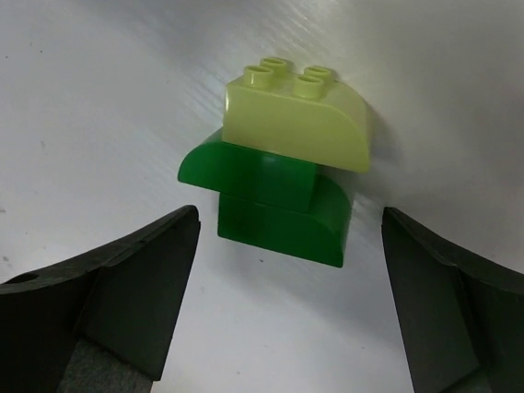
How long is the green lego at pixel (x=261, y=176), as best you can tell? About 4.3 centimeters.
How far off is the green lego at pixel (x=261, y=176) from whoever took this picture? About 11.9 centimeters.
